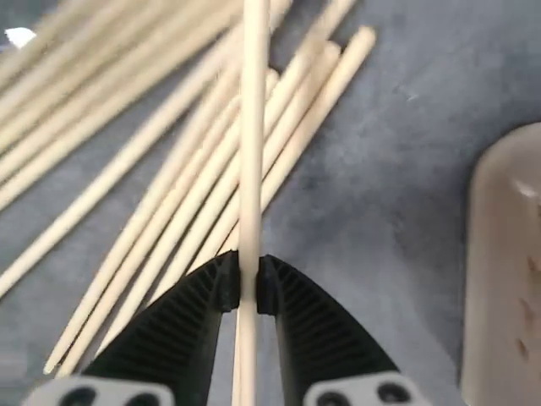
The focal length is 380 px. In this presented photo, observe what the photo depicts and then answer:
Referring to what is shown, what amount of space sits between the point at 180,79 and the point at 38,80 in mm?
44

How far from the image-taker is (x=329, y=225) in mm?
142

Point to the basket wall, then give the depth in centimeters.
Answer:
[507,262], 12.0 centimeters

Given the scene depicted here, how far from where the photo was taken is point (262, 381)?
184 mm

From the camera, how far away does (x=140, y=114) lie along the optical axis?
0.403 ft

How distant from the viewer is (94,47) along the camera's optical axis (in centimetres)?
11.0

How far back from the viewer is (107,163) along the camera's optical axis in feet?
0.432

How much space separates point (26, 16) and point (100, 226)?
7.2 centimetres

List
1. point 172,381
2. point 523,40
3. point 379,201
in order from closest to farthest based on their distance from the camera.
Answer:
1. point 172,381
2. point 523,40
3. point 379,201

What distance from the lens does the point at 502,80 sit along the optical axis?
115 mm

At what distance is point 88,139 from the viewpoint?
127 mm

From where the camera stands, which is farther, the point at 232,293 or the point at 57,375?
the point at 57,375

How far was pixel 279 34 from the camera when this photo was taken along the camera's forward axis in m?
0.110

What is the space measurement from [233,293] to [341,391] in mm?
53

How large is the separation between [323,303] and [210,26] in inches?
3.31

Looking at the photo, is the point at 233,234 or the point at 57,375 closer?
the point at 233,234

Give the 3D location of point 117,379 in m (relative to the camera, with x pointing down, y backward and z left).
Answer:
(0.036, -0.077, 0.033)

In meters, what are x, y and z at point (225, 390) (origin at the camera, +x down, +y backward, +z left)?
(0.092, -0.188, 0.026)
